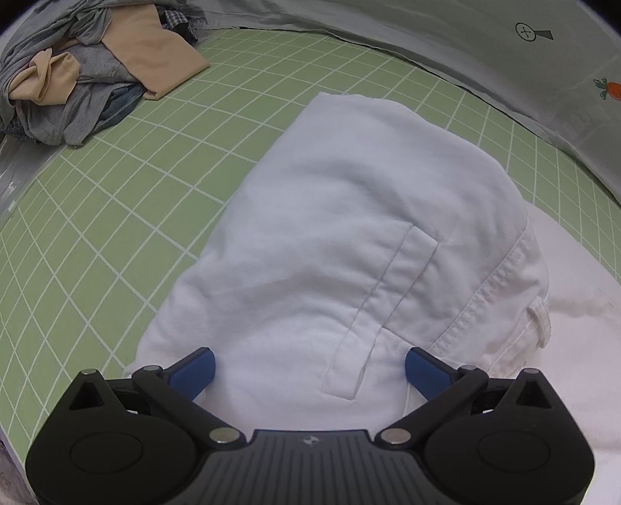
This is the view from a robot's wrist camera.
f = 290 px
### In this image, is the point at (498,295) over 5.9 centimetres away from the camera? Reply YES or NO.
YES.

### So how far away from us is the point at (103,291) in this picture?
About 18.1 centimetres.

### Distance of the point at (364,188) from the lens?
About 12.9 centimetres.

### Out of the point at (223,233) and the point at (443,282), which is closer in?
The point at (443,282).

### For this image, determine the depth of the point at (357,128).
About 14.3 centimetres.

### If I'm looking through this camera, how far away is the point at (323,370)?
About 12.0 centimetres.

### I want to know how far the point at (498,295) is from the point at (357,128).
About 11.4 centimetres.

